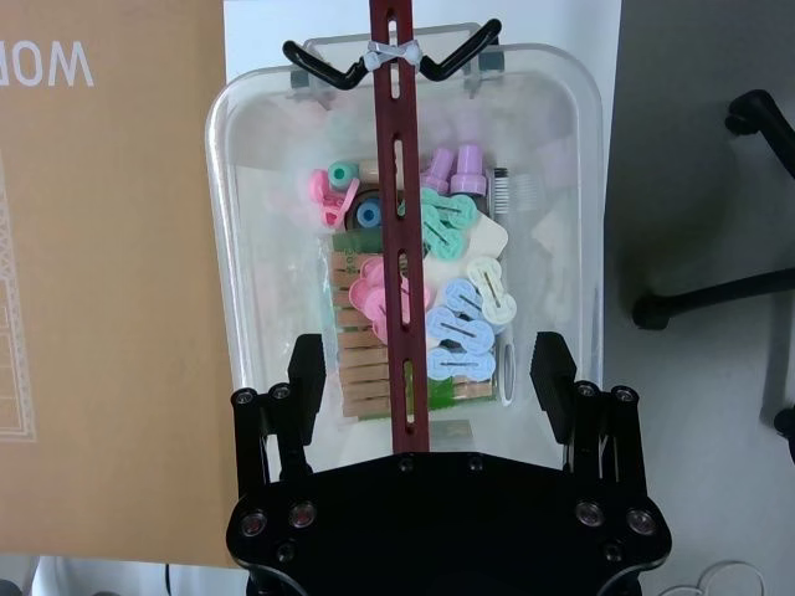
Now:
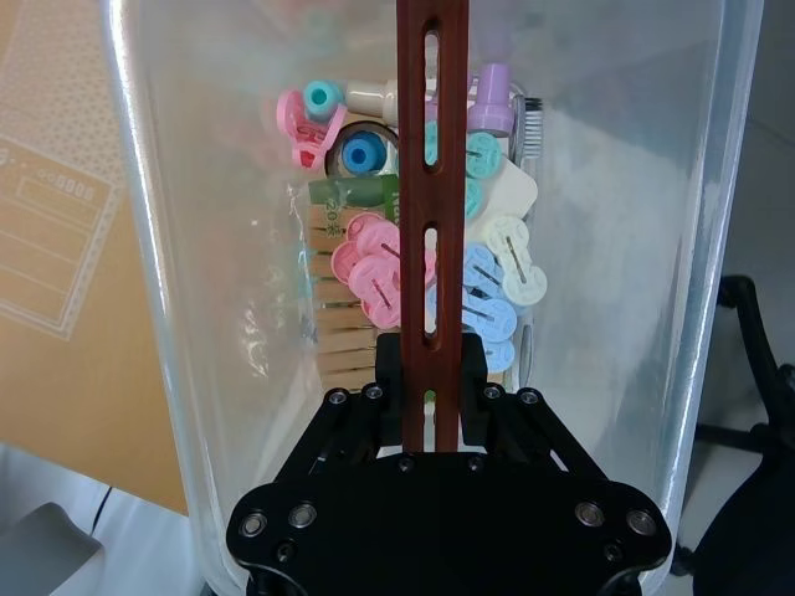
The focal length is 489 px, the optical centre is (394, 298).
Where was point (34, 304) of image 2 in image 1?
out of view
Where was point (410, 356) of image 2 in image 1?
moved
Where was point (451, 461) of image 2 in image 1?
on the gripper
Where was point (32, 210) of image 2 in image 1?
out of view
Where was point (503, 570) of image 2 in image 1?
on the gripper
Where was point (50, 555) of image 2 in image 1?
out of view
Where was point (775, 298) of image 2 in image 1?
out of view
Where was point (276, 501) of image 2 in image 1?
on the gripper
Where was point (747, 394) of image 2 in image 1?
out of view
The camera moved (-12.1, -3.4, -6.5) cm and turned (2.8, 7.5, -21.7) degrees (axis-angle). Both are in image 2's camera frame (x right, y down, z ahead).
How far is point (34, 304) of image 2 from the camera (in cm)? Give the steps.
Match in image 1: out of view, so can't triangulate
Depth ≈ 50.0 cm
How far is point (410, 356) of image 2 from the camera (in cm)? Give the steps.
Match in image 1: it moved, so can't triangulate
Depth ≈ 15.8 cm
